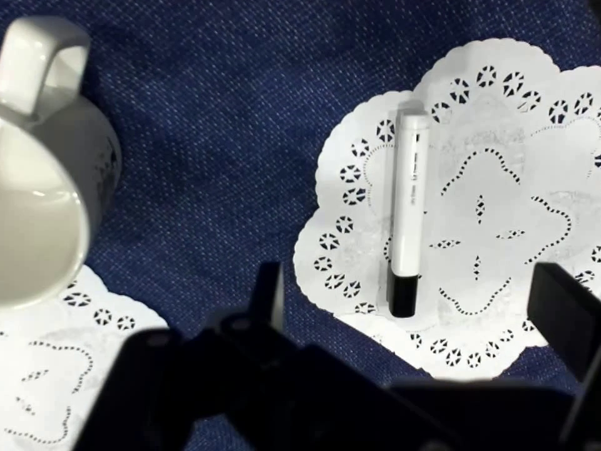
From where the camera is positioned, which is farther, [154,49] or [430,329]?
[430,329]

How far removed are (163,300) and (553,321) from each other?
0.252m

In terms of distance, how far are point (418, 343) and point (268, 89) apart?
23.2 cm

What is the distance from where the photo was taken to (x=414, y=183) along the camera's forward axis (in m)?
0.296

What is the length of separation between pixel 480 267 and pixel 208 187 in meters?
0.205

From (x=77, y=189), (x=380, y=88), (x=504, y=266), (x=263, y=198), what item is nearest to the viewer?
(x=77, y=189)

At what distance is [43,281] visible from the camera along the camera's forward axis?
21.7cm

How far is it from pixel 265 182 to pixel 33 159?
0.128 m

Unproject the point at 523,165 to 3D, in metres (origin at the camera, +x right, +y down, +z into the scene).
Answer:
(0.149, -0.040, 0.301)

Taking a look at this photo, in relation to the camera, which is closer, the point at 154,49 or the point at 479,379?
the point at 154,49

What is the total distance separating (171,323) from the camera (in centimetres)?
33.1

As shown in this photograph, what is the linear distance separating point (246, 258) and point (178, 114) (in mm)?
105

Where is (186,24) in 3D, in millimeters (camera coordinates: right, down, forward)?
(-60, -106, 244)

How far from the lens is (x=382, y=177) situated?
296 millimetres

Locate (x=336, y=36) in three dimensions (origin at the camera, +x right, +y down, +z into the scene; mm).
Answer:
(20, -105, 254)

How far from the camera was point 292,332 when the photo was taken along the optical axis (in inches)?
13.85

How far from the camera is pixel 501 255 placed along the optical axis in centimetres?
33.4

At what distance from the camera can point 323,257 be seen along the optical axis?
1.054ft

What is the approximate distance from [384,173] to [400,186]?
0.015 metres

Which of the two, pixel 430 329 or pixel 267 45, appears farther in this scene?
pixel 430 329

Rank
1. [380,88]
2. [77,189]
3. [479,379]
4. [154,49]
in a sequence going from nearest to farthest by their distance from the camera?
[77,189] → [154,49] → [380,88] → [479,379]

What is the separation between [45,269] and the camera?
22.3cm

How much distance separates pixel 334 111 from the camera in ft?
0.899
